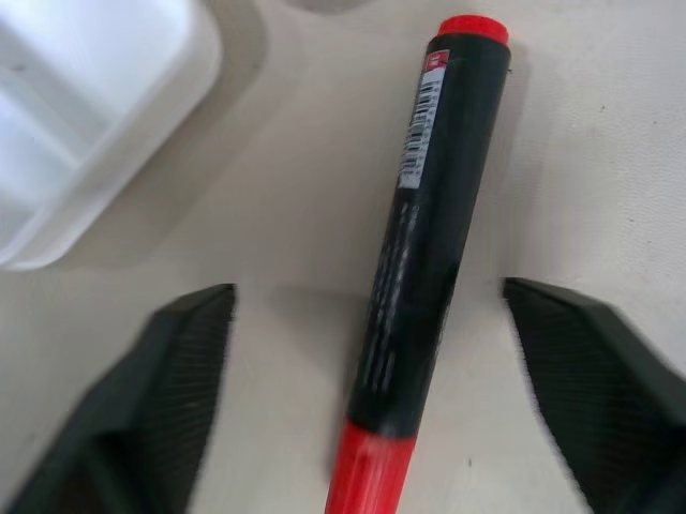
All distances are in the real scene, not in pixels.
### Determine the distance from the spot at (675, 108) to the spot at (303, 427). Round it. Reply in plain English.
From the spot at (675, 108) to the spot at (303, 427) it is 12 centimetres.

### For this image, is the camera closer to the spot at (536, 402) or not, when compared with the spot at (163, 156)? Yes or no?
yes

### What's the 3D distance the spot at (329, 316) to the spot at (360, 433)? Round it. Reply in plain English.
The estimated distance from the spot at (360, 433) to the spot at (329, 316) is 3 centimetres.

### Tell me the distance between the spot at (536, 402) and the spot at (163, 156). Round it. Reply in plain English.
Taking depth into account, the spot at (536, 402) and the spot at (163, 156) are 10 centimetres apart.

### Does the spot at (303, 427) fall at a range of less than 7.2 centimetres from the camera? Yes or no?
no

